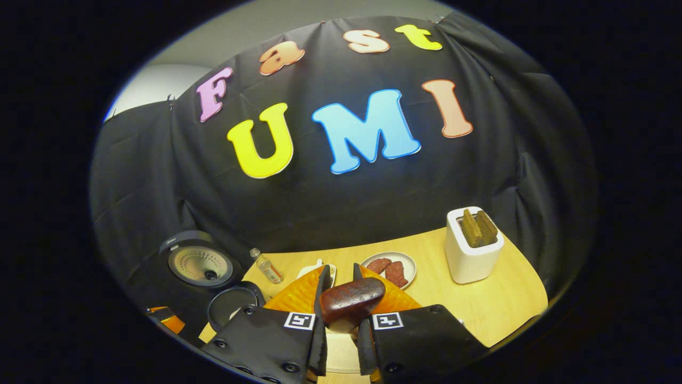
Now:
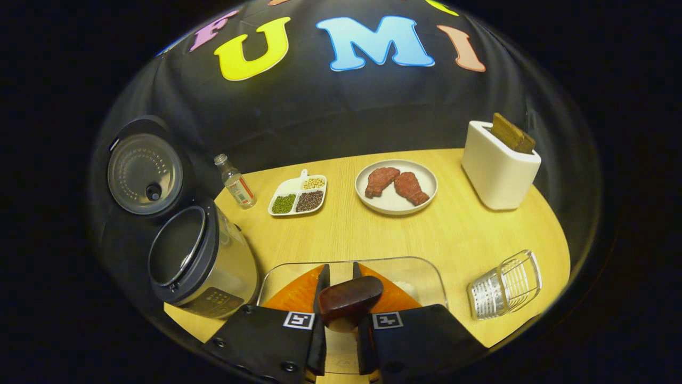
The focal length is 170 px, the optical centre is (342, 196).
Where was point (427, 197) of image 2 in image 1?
[406, 282]
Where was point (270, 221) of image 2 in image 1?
hidden
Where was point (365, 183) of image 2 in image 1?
hidden
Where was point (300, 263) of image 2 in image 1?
hidden
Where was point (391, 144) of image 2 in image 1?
[389, 231]
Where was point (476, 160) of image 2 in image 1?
[451, 247]
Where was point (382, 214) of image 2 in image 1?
hidden
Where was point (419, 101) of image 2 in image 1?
[408, 192]
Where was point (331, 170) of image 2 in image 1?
[339, 260]
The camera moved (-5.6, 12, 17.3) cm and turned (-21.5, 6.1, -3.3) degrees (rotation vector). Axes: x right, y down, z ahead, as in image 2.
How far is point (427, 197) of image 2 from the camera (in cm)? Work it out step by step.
In image 1: (406, 282)
Lens distortion: too large to triangulate
Depth by eye ~ 34.1 cm
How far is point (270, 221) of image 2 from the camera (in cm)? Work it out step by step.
In image 1: hidden, so can't triangulate
Depth by eye ~ 41.9 cm
